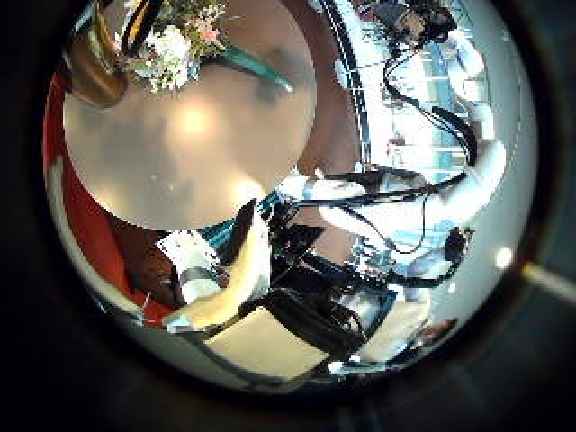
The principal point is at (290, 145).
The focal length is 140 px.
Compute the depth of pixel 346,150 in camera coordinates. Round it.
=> The picture puts pixel 346,150 at a depth of 2.8 meters.
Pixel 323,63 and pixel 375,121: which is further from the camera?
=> Depth comparison of pixel 323,63 and pixel 375,121: the farther is pixel 375,121.
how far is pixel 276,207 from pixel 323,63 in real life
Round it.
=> The distance of pixel 323,63 from pixel 276,207 is about 2.5 meters.
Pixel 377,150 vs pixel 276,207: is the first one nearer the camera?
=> Nope.
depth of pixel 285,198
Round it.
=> The z-distance from the camera to pixel 285,198 is 0.6 meters.
